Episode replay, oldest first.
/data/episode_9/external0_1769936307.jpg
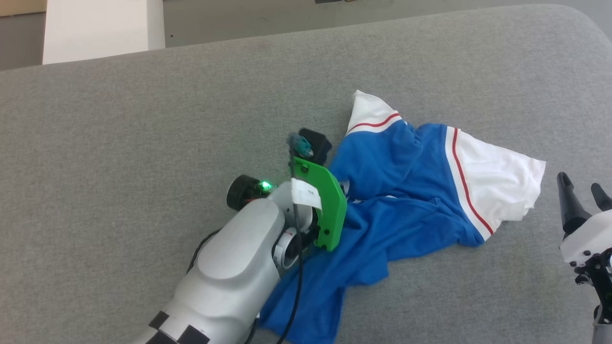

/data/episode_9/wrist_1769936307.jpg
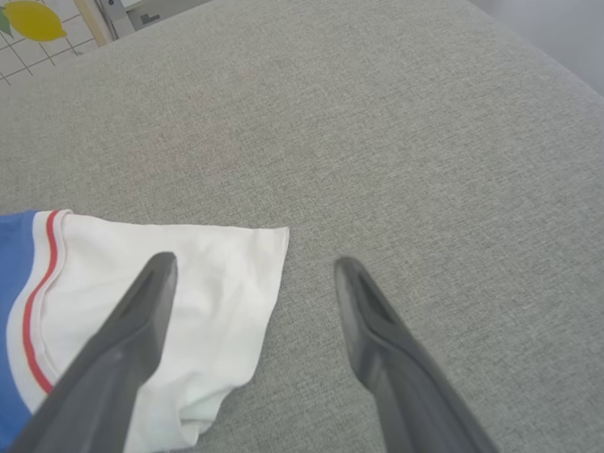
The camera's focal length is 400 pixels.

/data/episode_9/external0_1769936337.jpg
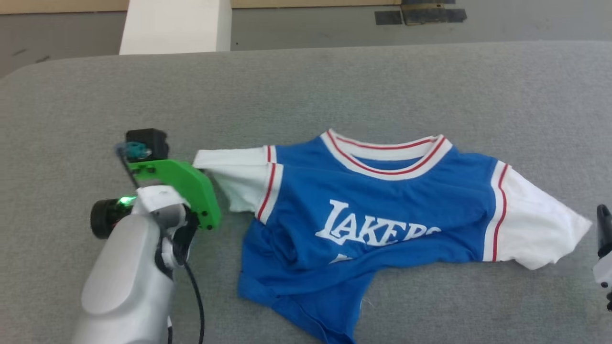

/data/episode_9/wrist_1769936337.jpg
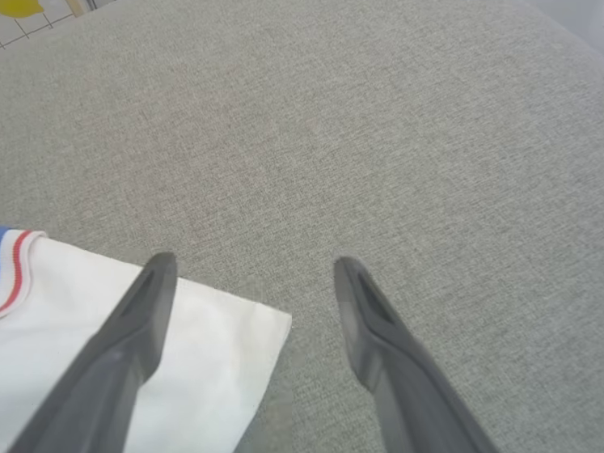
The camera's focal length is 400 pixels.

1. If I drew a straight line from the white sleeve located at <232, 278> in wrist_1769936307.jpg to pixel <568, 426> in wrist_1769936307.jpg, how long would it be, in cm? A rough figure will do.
~14cm
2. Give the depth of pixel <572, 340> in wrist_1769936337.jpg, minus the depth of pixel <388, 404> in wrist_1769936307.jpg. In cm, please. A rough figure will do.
9cm
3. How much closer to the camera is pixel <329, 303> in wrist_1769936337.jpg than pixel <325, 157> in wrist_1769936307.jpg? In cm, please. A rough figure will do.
6cm
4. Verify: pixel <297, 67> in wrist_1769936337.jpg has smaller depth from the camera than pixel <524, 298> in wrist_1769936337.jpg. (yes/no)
no
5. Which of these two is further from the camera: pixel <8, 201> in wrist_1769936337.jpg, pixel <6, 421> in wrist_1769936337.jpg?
pixel <8, 201> in wrist_1769936337.jpg
